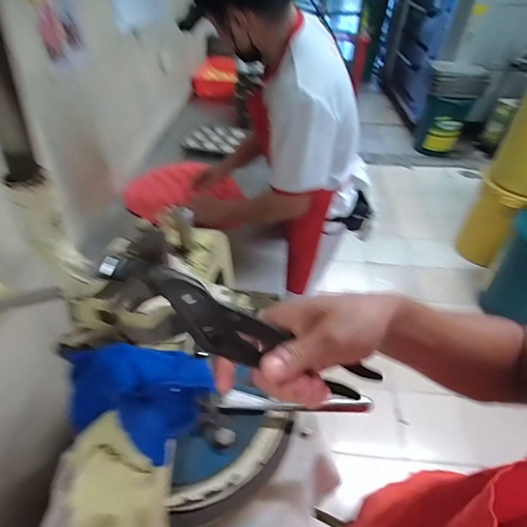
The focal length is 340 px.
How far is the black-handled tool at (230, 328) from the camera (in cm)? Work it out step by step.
Edge pixels: (153, 265), (379, 380)
Physical size parallel to the image plane ~ 18.6 cm
Size in the image = sqrt((379 - 153)**2 + (380 - 265)**2) = 254 px
Depth = focal length * physical size / size in the image = 340 * 18.6 / 254 = 24.9 cm
